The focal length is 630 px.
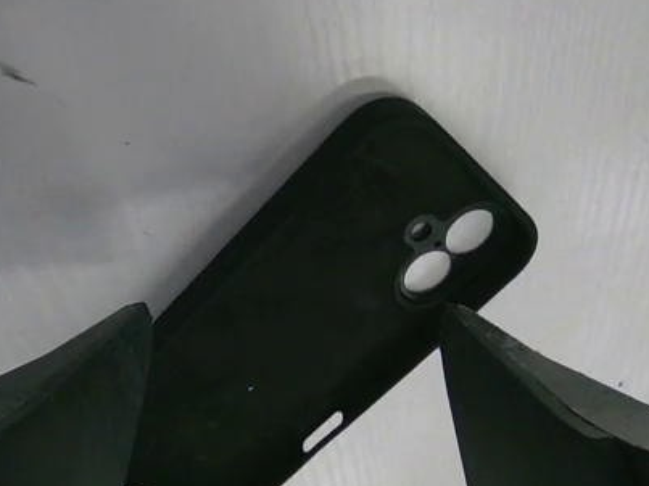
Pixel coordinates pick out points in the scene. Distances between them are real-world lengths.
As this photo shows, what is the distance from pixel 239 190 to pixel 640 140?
123 mm

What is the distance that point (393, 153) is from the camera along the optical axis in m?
0.164

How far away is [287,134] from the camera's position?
0.513ft

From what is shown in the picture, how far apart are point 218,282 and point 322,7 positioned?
0.075 meters

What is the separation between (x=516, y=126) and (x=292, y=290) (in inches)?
3.04

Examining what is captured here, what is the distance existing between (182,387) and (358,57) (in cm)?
10.8

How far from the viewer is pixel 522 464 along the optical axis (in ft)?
0.321

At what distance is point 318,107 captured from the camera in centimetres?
15.5

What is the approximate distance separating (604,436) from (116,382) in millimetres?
87

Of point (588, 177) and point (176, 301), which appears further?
point (588, 177)

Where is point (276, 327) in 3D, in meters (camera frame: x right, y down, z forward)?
(-0.014, 0.025, 0.187)

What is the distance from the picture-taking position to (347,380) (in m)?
0.210

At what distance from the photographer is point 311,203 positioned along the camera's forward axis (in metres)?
0.164

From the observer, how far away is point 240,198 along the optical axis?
0.162m

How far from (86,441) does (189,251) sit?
69mm

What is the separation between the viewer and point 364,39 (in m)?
0.149

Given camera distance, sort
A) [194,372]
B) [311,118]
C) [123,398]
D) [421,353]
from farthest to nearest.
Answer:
[421,353] → [194,372] → [311,118] → [123,398]

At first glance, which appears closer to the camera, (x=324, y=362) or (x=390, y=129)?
(x=390, y=129)

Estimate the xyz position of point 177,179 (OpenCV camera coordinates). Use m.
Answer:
(-0.036, -0.016, 0.154)

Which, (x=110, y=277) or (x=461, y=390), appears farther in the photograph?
(x=110, y=277)

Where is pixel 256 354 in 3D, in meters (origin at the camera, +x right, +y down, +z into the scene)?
(-0.021, 0.034, 0.191)

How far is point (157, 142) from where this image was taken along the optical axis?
0.147 m

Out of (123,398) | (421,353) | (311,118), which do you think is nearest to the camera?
(123,398)
